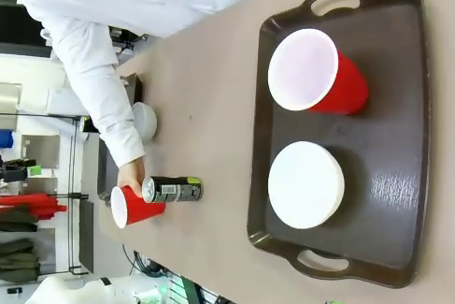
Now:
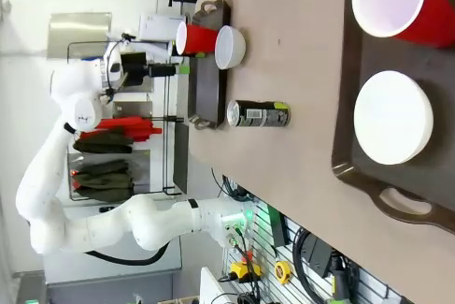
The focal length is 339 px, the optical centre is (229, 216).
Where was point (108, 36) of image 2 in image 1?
[17, 108]
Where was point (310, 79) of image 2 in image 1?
[222, 154]
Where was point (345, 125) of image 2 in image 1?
[259, 195]
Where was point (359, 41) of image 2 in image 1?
[270, 113]
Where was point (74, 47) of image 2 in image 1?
out of view
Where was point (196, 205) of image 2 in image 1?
[109, 283]
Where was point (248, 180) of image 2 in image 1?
[163, 255]
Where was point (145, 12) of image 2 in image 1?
[54, 85]
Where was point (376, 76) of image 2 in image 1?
[289, 147]
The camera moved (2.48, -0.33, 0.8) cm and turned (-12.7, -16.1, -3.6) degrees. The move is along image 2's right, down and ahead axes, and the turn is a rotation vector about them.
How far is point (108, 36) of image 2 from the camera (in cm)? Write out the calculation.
In image 1: (17, 108)
Lens distortion: too large to triangulate
Depth ≈ 351.6 cm
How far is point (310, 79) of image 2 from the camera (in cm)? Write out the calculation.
In image 1: (222, 154)
Lens distortion: too large to triangulate
Depth ≈ 57.3 cm
